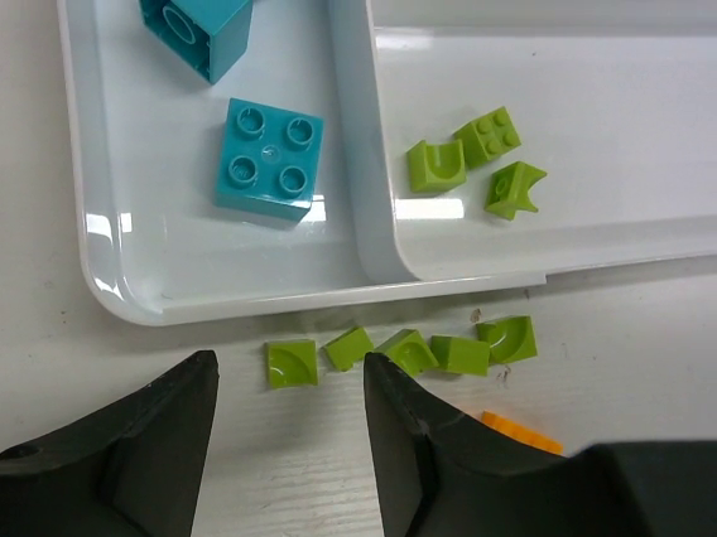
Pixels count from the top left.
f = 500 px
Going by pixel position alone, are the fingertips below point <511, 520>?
No
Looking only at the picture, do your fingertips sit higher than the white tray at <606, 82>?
No
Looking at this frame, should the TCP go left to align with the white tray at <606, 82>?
No
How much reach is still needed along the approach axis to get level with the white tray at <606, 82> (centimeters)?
12 cm
